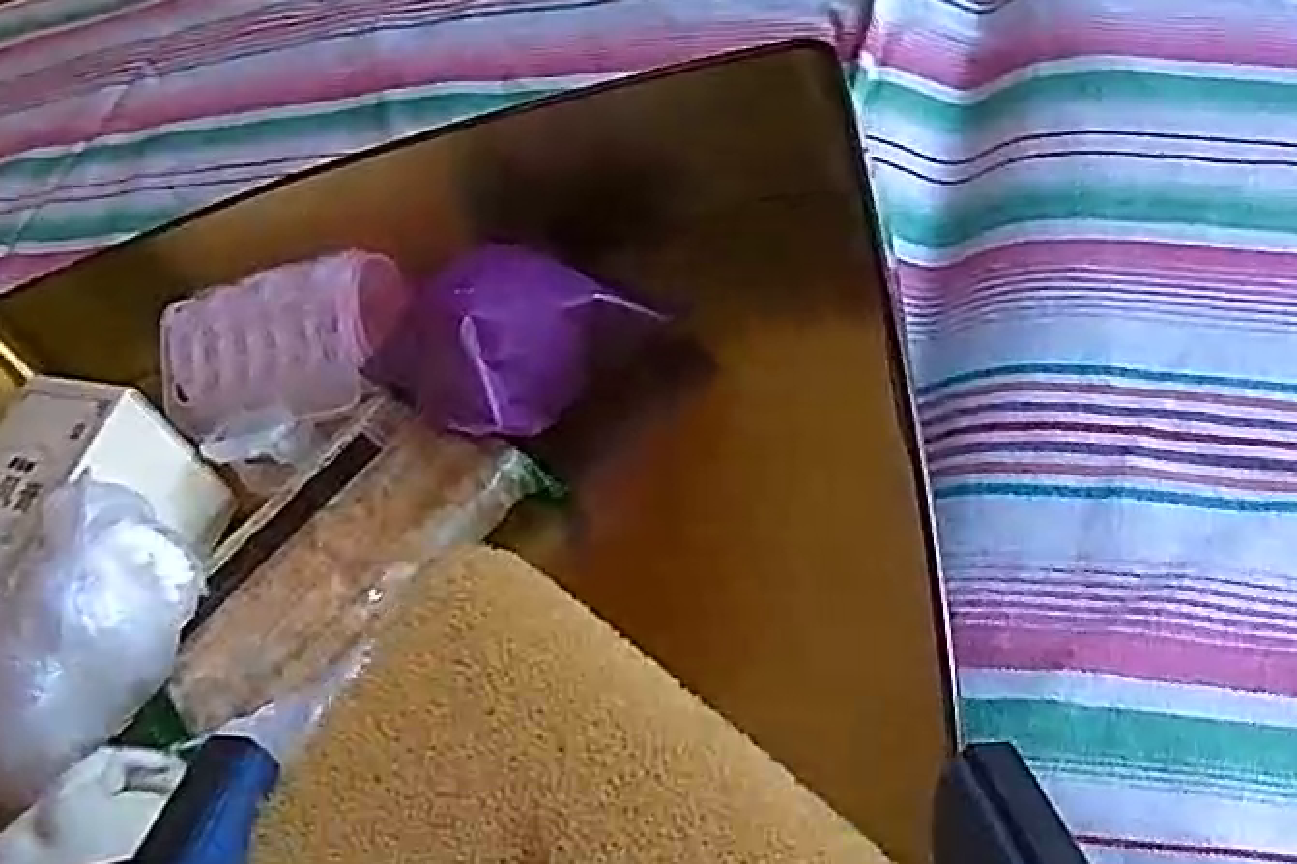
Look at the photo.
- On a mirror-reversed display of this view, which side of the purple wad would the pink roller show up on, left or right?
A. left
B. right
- B
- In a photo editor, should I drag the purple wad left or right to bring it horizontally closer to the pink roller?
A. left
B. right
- A
